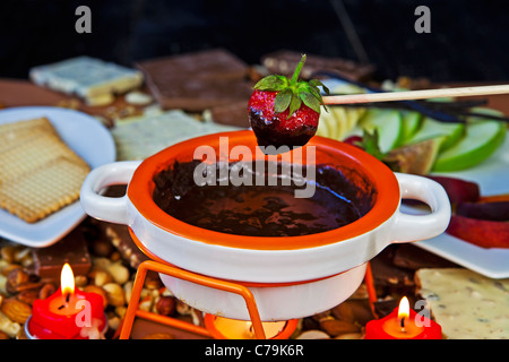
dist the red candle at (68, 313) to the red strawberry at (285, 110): 14.2 cm.
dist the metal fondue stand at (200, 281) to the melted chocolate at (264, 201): 6.4 cm.
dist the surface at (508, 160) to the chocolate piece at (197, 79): 28.1 cm.
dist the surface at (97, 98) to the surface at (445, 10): 42.6 cm.
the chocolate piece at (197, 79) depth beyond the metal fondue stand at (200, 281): 40.3 cm.
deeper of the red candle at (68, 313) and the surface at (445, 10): The surface at (445, 10).
